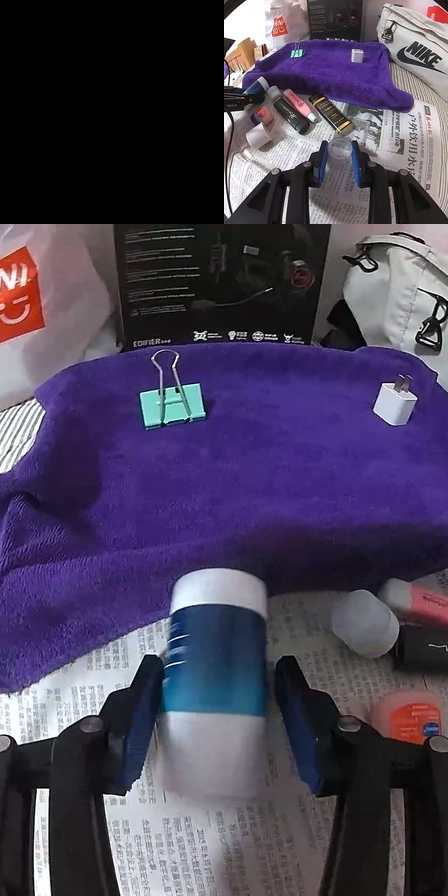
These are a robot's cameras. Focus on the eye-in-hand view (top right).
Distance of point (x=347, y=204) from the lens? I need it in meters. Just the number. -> 0.079
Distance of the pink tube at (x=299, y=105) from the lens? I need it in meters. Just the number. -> 0.154
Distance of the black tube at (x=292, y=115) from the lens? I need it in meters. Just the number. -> 0.142
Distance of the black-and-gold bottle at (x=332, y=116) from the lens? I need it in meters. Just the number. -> 0.141
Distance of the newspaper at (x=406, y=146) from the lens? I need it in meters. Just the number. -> 0.115
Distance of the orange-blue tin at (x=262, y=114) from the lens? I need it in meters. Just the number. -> 0.139
